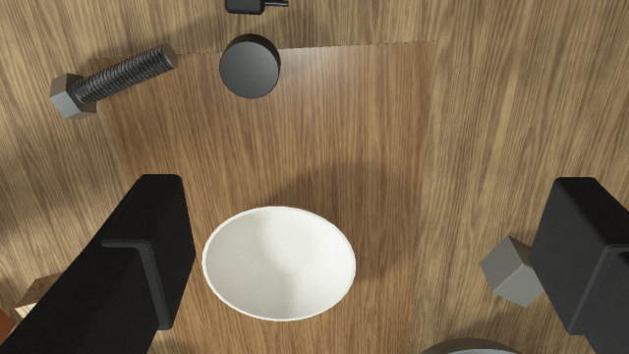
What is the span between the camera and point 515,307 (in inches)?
19.95

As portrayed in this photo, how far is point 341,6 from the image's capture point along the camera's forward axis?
34.0 centimetres

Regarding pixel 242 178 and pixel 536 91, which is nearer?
pixel 536 91

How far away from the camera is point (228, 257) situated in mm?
451

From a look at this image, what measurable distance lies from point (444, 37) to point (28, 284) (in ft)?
1.56

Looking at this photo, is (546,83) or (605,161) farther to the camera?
(605,161)

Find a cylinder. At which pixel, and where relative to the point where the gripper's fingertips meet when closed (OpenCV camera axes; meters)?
(250, 66), offset (-0.059, -0.092, 0.234)

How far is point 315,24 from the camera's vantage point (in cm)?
34.6

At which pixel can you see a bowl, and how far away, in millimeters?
(278, 263), 466 millimeters

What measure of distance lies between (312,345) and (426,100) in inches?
12.56

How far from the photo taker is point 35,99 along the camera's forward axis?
0.38 metres

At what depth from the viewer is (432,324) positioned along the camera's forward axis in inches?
20.51

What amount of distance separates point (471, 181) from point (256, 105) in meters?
0.20

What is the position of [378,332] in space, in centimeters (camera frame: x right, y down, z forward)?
(7.3, 17.8, 52.8)

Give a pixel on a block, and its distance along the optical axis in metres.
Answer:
(511, 272), 0.426 metres

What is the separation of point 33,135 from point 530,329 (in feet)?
1.78

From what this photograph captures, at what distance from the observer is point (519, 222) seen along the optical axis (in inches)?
17.53

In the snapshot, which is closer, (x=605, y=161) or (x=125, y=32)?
(x=125, y=32)

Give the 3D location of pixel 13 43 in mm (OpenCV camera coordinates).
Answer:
(-230, -102, 354)

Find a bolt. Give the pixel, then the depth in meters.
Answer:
(110, 81), 0.344 meters

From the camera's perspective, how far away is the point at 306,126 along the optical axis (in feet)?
1.28
